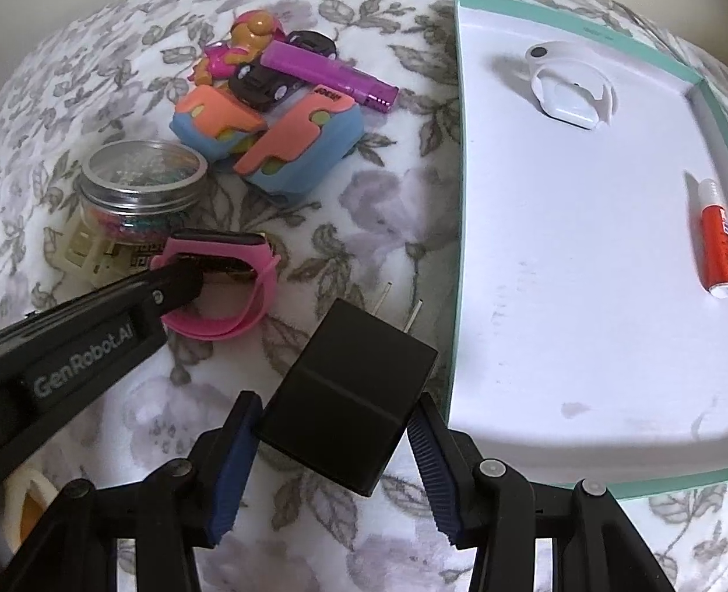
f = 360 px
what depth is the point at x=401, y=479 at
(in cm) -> Roughly 13.9 centimetres.
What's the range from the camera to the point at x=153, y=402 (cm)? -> Roughly 15.6 centimetres.
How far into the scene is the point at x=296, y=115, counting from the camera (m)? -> Roughly 0.169 metres.
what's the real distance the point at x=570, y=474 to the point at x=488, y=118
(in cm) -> Roughly 18.7 centimetres.
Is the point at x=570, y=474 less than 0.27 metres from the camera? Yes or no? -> Yes.
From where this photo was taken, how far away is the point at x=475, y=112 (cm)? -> Roughly 17.9 centimetres.
